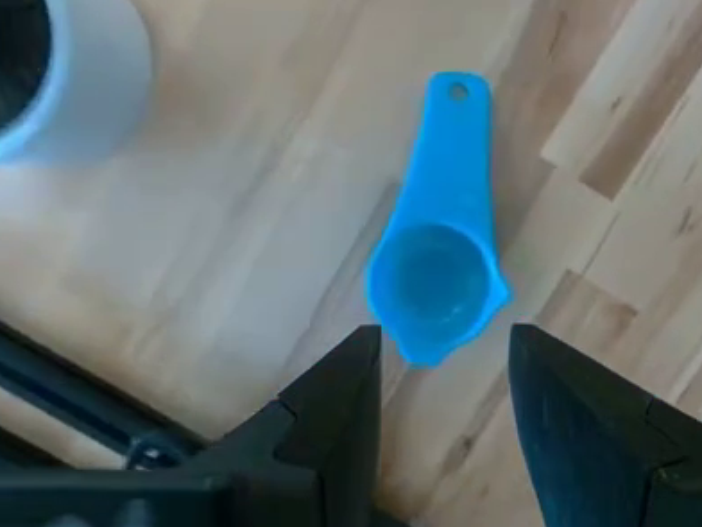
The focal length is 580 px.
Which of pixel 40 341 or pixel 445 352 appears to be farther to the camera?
pixel 40 341

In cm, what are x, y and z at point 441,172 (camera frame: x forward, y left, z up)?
(26.2, -4.2, 4.1)

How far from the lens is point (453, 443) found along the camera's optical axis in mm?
311

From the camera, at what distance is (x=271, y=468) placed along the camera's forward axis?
58 millimetres

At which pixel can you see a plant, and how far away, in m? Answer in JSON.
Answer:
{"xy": [2, 33], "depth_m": 0.231}

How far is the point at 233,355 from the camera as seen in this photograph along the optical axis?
1.039ft

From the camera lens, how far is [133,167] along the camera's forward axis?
0.305 metres

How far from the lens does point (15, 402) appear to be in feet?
1.072

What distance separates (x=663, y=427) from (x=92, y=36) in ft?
0.823

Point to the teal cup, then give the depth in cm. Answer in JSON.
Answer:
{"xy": [434, 275], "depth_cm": 27.1}

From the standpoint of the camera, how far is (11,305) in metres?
0.326

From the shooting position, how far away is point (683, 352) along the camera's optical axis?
0.946ft

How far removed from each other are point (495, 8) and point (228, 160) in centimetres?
15.1

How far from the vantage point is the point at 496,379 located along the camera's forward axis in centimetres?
30.2

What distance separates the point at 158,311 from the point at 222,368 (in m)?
0.046

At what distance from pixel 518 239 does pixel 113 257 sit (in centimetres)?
21.0

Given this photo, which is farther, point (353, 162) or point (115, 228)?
point (115, 228)

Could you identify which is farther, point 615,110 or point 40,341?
point 40,341

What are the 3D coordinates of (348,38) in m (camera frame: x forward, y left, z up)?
(0.281, 0.001, 0.109)
